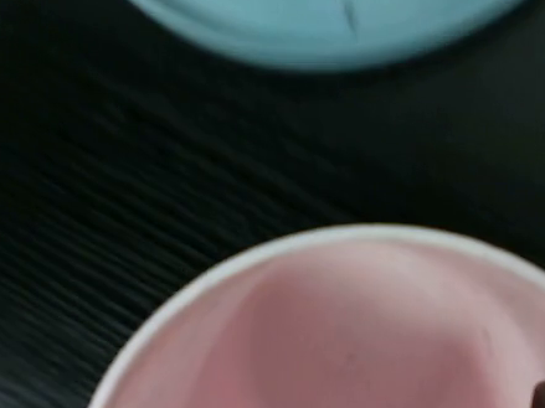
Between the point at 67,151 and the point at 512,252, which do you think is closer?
the point at 512,252

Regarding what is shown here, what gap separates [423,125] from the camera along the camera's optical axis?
23.2 cm

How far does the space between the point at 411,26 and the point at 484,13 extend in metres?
0.022

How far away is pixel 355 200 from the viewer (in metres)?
0.234

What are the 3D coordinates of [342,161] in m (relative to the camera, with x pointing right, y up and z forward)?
(0.022, 0.013, 0.235)

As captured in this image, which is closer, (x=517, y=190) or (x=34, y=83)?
(x=517, y=190)

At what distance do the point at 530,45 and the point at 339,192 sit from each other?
0.237 feet

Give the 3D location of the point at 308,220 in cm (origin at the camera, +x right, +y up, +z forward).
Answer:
(1.1, -0.5, 23.6)

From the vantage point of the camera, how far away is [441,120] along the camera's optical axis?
231 millimetres

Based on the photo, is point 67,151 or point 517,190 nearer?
point 517,190

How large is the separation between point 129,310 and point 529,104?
14.0 centimetres

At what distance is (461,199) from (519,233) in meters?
0.020

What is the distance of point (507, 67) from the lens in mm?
228

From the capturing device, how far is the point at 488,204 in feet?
0.744

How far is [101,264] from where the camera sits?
246mm

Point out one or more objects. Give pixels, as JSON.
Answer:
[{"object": "pink cup", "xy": [359, 396]}]

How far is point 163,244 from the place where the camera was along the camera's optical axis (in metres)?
0.243

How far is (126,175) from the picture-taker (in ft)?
0.811
